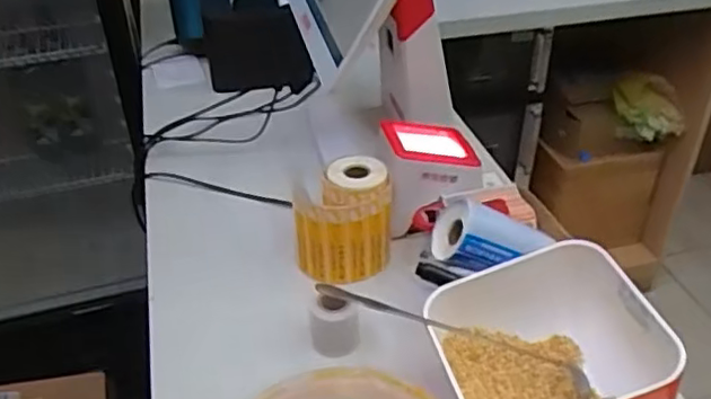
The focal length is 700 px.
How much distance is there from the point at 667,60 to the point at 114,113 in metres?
1.259

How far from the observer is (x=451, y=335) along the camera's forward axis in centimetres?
62.1

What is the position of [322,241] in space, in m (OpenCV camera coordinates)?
(-0.035, 0.045, 0.741)

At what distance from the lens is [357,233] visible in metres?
0.733

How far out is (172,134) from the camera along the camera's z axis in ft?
3.292

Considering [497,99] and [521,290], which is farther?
[497,99]

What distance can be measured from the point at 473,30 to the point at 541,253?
887 millimetres

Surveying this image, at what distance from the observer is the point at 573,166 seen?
6.323 ft

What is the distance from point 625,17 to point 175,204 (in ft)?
3.538

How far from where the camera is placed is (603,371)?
2.099 feet

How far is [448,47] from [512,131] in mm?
329

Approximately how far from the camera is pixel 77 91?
4.809 ft

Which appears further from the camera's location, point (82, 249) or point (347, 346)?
point (82, 249)

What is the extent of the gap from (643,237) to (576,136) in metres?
0.350

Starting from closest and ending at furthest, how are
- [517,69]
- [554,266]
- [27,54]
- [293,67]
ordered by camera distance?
[554,266] → [293,67] → [27,54] → [517,69]

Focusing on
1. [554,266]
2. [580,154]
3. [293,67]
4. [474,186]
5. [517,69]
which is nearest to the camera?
[554,266]

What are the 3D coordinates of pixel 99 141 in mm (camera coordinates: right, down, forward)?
(-579, -131, 1587)

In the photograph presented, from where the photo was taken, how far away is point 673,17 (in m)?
1.522

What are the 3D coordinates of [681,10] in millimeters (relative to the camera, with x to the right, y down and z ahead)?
(686, -398, 1504)

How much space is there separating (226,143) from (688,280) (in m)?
1.676

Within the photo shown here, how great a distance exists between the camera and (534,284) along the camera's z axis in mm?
631

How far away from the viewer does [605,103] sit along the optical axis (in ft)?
5.923

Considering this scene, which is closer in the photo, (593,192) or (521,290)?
(521,290)
